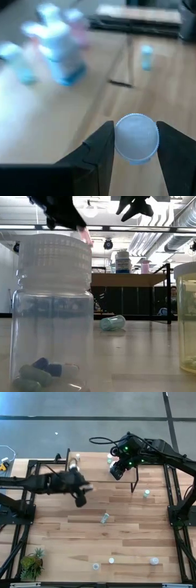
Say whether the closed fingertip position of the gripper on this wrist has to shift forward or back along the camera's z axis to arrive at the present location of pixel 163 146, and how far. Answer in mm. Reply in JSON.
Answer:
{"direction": "back", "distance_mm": 22}

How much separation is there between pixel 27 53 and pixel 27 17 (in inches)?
105.73

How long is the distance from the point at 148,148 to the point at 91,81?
0.201 meters

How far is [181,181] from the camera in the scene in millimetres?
67

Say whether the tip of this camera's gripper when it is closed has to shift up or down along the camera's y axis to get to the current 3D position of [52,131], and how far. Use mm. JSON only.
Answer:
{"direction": "down", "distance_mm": 24}

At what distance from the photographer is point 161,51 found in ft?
1.697

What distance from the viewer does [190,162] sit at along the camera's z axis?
5.9 centimetres

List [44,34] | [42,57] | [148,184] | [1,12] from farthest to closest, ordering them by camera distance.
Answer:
[1,12] > [42,57] > [148,184] > [44,34]

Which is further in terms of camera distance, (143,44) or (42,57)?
(143,44)

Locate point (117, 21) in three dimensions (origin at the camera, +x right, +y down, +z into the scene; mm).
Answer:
(72, -276, 632)

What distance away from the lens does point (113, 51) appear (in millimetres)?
321

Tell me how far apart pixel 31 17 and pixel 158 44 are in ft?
8.482

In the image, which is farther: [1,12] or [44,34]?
[1,12]

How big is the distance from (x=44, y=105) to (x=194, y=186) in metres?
0.241

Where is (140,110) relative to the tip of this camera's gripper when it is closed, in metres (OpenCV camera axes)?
(0.074, 0.009, 0.298)

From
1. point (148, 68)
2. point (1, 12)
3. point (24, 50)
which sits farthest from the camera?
point (1, 12)

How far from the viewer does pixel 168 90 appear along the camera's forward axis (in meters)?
0.423

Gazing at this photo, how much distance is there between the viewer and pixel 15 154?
230 mm

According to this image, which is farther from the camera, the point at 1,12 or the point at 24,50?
the point at 1,12

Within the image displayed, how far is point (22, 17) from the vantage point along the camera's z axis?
2.692m

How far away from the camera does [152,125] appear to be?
9.5 centimetres

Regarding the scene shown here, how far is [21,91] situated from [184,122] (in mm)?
322

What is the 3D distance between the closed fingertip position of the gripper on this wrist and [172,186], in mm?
38

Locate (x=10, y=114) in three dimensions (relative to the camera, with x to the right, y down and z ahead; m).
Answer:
(-0.125, 0.023, 0.273)

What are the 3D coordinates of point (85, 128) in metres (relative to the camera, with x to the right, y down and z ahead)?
(-0.015, 0.040, 0.238)

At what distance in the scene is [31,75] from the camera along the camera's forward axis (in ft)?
1.001
